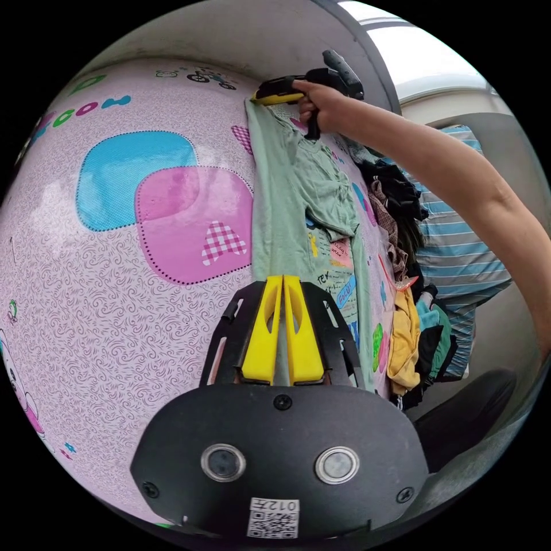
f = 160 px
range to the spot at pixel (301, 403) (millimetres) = 46
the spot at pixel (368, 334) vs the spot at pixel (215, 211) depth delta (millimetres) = 190
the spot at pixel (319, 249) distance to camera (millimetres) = 284
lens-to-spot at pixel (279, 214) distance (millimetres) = 214
